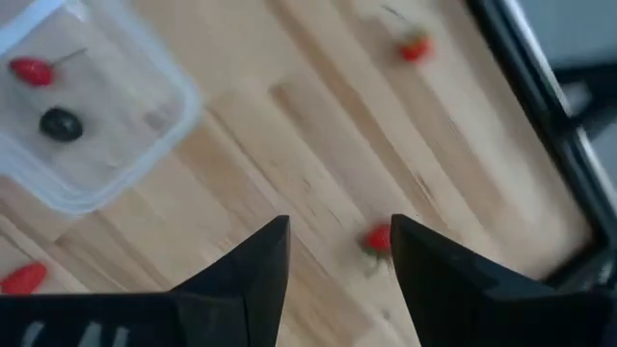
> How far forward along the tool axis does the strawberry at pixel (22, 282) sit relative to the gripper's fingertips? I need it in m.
Roughly 0.098 m.
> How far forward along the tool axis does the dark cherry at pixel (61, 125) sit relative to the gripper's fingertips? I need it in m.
Roughly 0.123 m.
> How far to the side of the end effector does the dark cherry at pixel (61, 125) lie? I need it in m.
Estimate: 0.193 m left.
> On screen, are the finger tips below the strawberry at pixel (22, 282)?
No.
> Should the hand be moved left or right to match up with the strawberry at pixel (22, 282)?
Left, no doubt.
